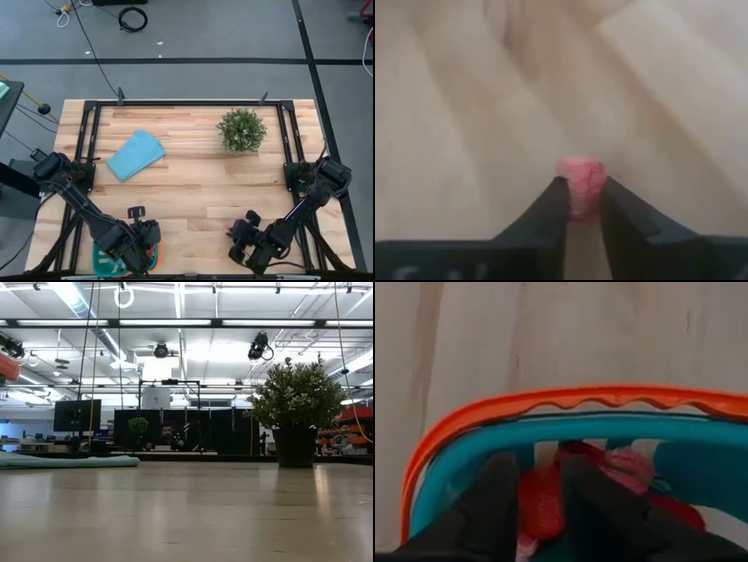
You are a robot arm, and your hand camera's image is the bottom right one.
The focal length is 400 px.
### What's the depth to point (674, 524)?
That's 7.2 centimeters.

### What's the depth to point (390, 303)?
That's 23.1 centimeters.

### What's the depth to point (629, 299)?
That's 23.7 centimeters.

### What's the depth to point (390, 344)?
That's 23.2 centimeters.

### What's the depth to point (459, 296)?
That's 23.3 centimeters.

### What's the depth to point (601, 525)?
That's 7.6 centimeters.

